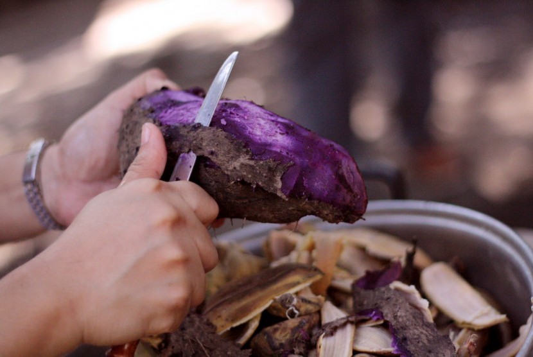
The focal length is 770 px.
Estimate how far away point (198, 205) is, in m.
0.500
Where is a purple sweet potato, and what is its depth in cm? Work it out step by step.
Position in the image: (252, 160)
Opposite edges: (124, 113), (365, 202)
Apparent size = sqrt((365 - 124)^2 + (202 - 113)^2) = 257 px
True size: about 17.4 cm
Depth = focal length * true size / apparent size = 770 * 17.4 / 257 = 52.1 cm
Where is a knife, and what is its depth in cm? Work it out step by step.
Position in the image: (205, 117)
Opposite edges: (176, 180), (235, 51)
Apparent size = sqrt((235 - 176)^2 + (180 - 51)^2) = 142 px
True size: about 9.7 cm
Depth = focal length * true size / apparent size = 770 * 9.7 / 142 = 52.6 cm
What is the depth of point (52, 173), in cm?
68.1
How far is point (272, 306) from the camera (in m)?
0.542
